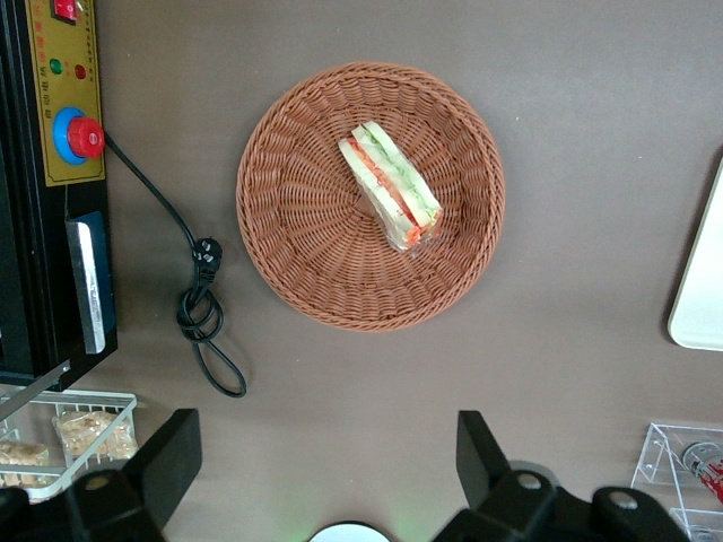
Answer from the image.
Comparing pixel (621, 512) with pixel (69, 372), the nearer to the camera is pixel (621, 512).
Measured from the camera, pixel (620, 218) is 52.8 cm away.
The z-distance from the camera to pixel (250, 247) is 50.0 cm.
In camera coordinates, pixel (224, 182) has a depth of 53.4 cm.
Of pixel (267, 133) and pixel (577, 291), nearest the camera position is pixel (267, 133).
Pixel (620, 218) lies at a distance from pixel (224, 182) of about 48.4 cm.
